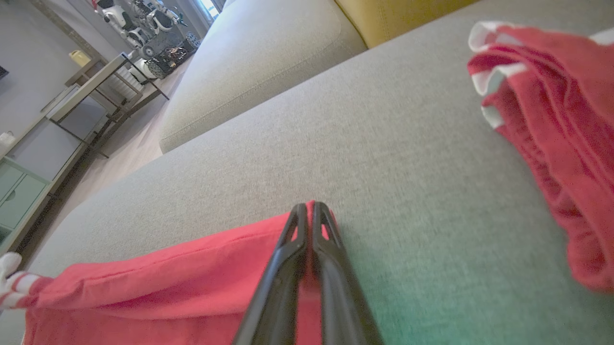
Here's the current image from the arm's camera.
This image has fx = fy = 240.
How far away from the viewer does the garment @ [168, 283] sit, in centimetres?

16.2cm.

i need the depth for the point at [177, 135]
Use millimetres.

579mm.

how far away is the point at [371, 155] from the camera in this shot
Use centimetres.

18.6cm.

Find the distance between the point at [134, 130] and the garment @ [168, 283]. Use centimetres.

246.0cm.

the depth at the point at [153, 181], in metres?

0.352m.

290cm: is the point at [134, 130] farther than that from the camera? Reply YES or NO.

NO.

